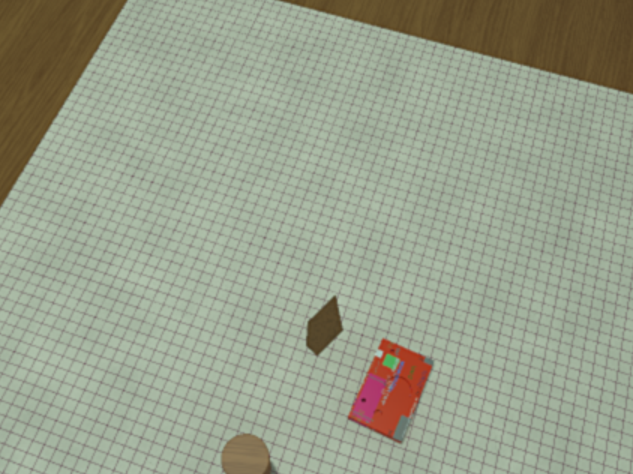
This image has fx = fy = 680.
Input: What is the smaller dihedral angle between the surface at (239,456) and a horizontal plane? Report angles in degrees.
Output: 0
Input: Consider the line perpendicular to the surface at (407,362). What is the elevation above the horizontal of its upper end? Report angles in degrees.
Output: 90
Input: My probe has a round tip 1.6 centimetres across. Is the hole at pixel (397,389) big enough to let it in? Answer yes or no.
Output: Yes
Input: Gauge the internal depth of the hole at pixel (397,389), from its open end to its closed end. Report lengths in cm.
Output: 0.4
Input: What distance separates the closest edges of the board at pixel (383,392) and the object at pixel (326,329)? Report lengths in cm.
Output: 4.2
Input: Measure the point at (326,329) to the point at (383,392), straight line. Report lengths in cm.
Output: 8.7
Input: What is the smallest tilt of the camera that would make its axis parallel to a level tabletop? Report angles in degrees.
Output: 62
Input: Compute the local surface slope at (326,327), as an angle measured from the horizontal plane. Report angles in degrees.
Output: 77
